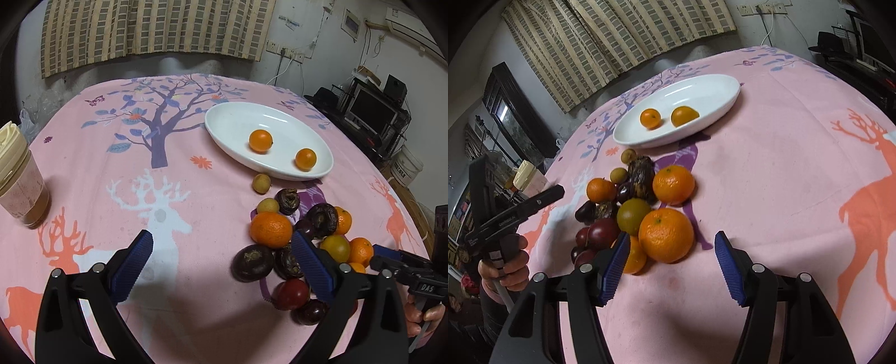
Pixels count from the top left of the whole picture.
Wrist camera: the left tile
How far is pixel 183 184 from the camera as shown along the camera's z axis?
213 mm

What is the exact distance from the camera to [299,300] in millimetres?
115

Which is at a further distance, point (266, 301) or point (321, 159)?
point (321, 159)

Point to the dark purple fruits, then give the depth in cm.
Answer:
(288, 260), 14.8 cm

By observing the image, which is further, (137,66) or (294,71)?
(294,71)

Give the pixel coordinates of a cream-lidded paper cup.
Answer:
[20,179]

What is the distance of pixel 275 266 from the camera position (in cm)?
15.8

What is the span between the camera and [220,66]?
36.24 inches

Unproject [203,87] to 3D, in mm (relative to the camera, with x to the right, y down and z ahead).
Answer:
(-58, -306, 484)

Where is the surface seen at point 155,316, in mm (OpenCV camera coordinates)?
(-56, 112, 106)

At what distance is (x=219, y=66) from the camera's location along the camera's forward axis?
0.92 metres

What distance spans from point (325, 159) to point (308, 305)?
0.868ft

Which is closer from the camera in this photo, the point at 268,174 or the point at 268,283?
the point at 268,283

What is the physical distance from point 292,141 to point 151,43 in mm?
847

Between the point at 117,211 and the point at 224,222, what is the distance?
0.405 ft

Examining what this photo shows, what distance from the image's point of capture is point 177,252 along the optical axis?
155 millimetres

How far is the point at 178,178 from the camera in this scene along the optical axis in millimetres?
218

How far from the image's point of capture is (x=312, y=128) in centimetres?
42.0

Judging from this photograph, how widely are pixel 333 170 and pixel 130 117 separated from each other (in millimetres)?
435
